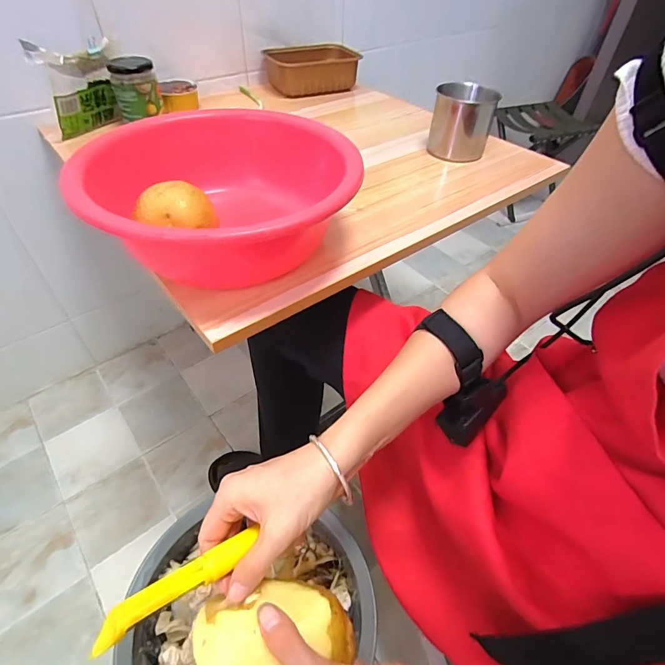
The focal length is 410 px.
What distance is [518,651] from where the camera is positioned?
32.3 cm

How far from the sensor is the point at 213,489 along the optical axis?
0.799 metres

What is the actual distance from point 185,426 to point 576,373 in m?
0.804

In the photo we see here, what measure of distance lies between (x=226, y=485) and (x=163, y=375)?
0.825 meters

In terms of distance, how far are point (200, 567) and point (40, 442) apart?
0.841 m

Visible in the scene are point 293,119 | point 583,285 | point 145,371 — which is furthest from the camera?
point 145,371

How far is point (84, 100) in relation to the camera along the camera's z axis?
2.076 ft

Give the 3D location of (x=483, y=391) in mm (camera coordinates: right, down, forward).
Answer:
(132, 52, 357)

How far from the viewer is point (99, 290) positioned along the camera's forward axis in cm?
95.9

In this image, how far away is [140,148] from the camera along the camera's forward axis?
17.78 inches

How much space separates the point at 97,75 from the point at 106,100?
36 millimetres

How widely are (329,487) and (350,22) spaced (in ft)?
4.454

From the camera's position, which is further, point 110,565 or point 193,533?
point 110,565

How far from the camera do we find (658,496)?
0.282 meters

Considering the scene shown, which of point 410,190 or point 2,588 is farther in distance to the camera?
point 2,588

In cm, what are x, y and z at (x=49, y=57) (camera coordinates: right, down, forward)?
(-39.7, -38.5, 57.0)

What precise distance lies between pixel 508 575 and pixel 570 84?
80.42 inches

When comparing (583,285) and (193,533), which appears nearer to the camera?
(583,285)

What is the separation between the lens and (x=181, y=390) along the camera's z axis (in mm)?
999

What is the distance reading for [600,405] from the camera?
331 mm

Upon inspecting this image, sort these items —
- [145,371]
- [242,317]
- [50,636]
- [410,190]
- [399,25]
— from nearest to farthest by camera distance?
[242,317] < [410,190] < [50,636] < [145,371] < [399,25]

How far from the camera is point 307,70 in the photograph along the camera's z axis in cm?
78.1

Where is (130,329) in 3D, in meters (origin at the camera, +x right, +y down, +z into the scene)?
(-0.530, -0.009, 1.065)
